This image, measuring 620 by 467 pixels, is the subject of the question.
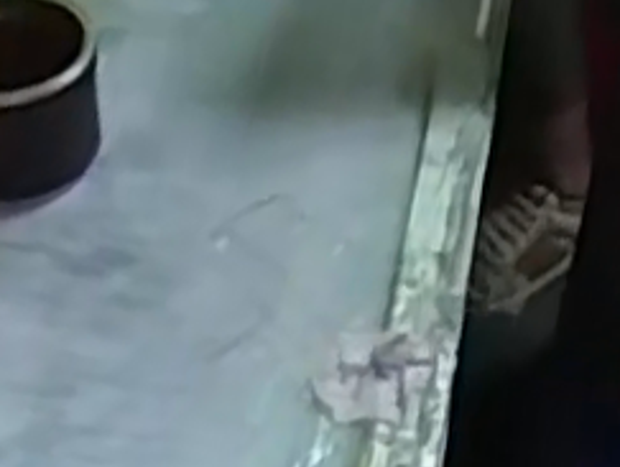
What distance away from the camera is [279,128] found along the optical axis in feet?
1.962

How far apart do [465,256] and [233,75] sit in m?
0.139

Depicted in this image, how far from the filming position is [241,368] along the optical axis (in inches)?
19.83

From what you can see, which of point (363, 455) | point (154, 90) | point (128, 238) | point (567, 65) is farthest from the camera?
point (567, 65)

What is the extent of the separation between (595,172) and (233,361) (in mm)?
863

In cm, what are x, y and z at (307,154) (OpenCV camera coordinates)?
(-0.1, -3.2, 58.0)

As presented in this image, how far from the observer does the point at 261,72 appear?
615 millimetres

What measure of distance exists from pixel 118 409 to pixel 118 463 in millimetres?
20

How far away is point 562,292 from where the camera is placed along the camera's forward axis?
138.0cm

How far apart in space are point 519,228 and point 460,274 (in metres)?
0.789

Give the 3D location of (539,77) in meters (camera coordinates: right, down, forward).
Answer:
(0.191, -0.129, 1.183)

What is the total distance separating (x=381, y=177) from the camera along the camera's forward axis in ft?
1.847

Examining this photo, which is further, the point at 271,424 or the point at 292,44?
the point at 292,44

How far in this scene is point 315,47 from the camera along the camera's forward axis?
622 mm

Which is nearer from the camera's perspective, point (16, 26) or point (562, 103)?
point (16, 26)

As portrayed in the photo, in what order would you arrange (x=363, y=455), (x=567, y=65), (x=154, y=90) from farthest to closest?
1. (x=567, y=65)
2. (x=154, y=90)
3. (x=363, y=455)

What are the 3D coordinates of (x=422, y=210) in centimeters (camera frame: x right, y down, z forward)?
(4.3, -0.9, 55.3)

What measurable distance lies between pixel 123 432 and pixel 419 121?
192 millimetres

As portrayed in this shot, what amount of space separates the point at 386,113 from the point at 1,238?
170mm

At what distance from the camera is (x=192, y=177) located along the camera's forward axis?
57.4cm

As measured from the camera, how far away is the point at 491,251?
4.321 feet

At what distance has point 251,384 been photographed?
0.498 meters

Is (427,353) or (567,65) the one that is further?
(567,65)
